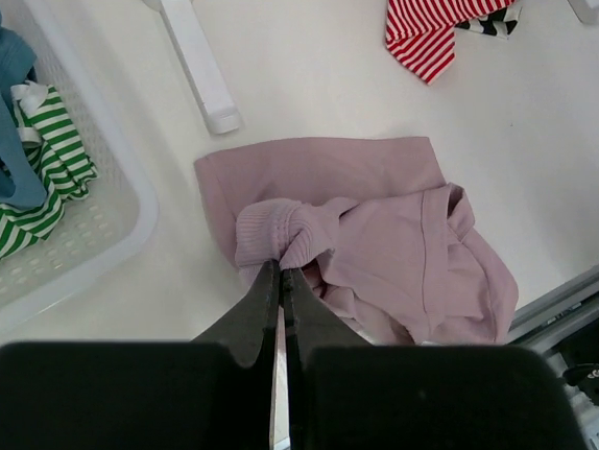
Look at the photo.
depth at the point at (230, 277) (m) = 0.378
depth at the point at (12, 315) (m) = 0.244
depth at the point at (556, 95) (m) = 0.513
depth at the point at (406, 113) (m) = 0.460
